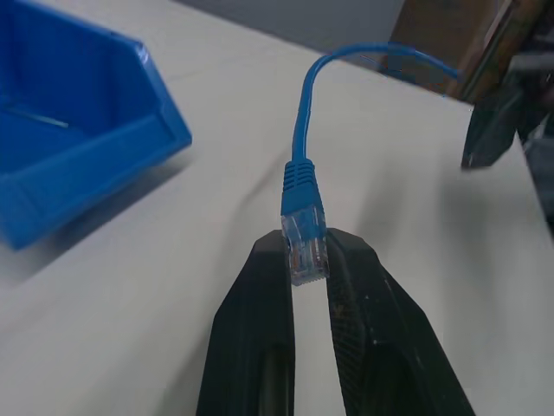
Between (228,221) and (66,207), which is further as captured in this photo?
(228,221)

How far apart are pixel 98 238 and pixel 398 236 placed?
0.20m

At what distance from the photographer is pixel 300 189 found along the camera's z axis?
104mm

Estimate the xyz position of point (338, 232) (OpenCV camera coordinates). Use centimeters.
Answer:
(1.6, 0.6, 9.0)

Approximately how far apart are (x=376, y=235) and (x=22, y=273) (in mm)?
215

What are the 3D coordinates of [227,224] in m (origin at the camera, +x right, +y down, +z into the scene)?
(-0.032, 0.010, 0.221)

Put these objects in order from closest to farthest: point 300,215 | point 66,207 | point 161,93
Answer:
point 300,215
point 66,207
point 161,93

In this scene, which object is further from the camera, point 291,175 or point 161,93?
point 161,93

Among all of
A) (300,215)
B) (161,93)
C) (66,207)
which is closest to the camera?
(300,215)

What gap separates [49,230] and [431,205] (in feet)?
0.94

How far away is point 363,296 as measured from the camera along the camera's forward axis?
66 mm

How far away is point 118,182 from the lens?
6.97 inches

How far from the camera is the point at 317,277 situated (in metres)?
0.09

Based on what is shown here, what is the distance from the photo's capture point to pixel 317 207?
0.323 feet

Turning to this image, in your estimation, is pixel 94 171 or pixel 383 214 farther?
pixel 383 214

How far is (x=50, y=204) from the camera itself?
14.9cm

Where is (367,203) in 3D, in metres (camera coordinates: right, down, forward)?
(0.075, -0.005, 0.284)

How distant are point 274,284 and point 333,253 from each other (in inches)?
0.78

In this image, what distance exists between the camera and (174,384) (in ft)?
0.46

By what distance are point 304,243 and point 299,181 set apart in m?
0.02

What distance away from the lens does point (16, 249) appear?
0.453 ft

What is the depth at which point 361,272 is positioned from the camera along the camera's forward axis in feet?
0.23
